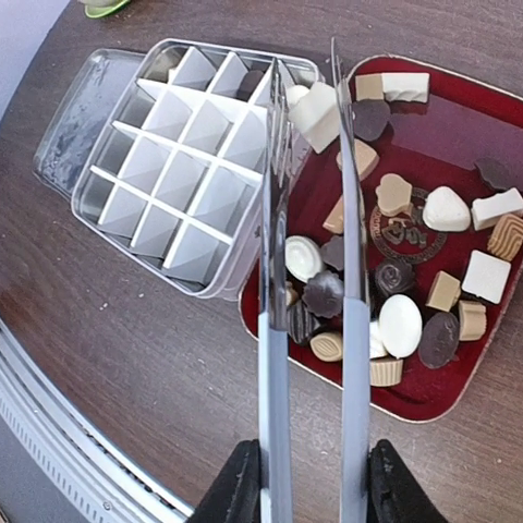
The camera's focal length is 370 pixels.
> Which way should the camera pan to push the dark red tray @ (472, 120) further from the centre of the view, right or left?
left
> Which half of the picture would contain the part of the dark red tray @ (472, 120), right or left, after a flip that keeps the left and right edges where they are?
right
